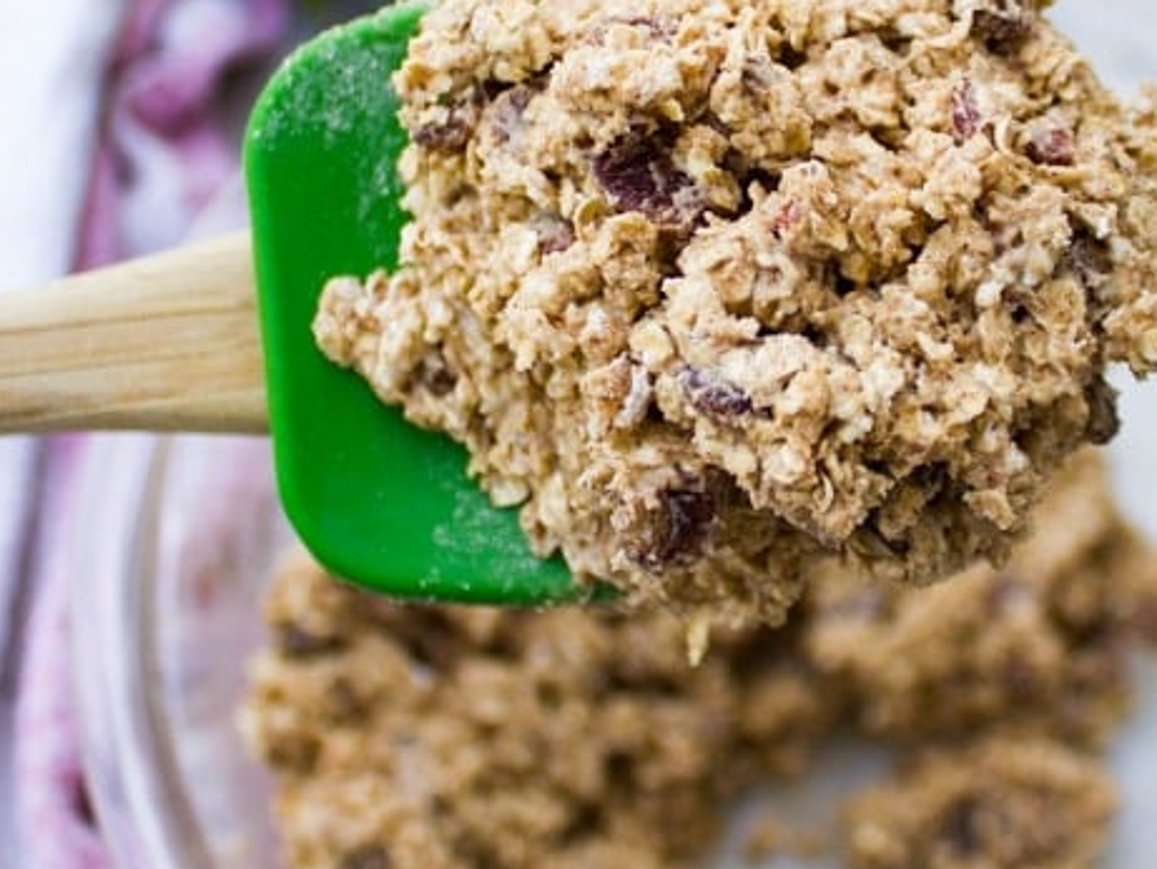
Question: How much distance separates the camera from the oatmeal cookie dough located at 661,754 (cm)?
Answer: 41.7 cm

